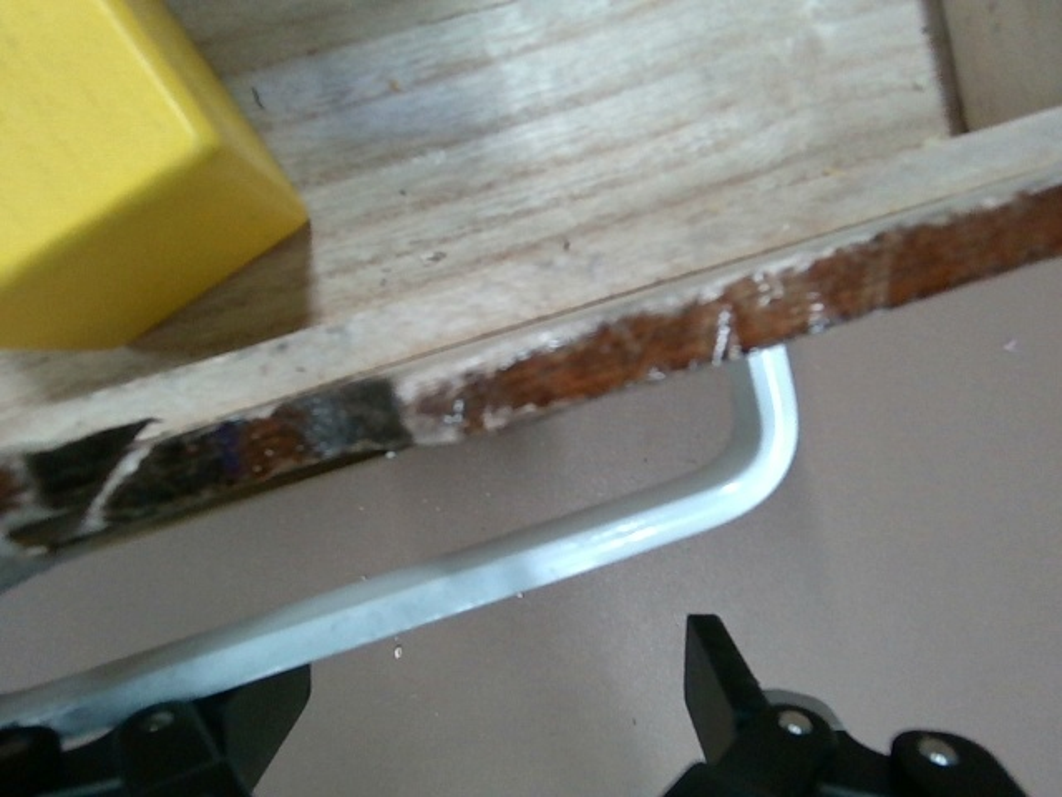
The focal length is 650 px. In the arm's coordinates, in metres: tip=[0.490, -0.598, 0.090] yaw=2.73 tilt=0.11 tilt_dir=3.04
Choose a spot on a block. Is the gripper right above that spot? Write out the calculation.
Block: at (141, 190)
Spot straight below the gripper: (487, 545)
Gap right in the picture ~ -0.047 m
Gap up in the picture ~ 0.096 m
Picture right, in the arm's axes = (cos(yaw), sin(yaw)) = (cos(2.73), sin(2.73)) = (-0.916, 0.400)
Picture up, in the arm's axes = (-sin(yaw), cos(yaw)) = (-0.400, -0.916)
Move = gap right * picture right + gap up * picture up = -0.047 * (-0.916, 0.400) + 0.096 * (-0.400, -0.916) = (0.005, -0.107) m
New position = tip + move = (0.490, -0.598) + (0.005, -0.107) = (0.495, -0.705) m
Distance to move = sqrt(0.005**2 + (-0.107)**2) = 0.107 m
Lined up (within 0.02 m)? 0.107 >= 0.02, so no
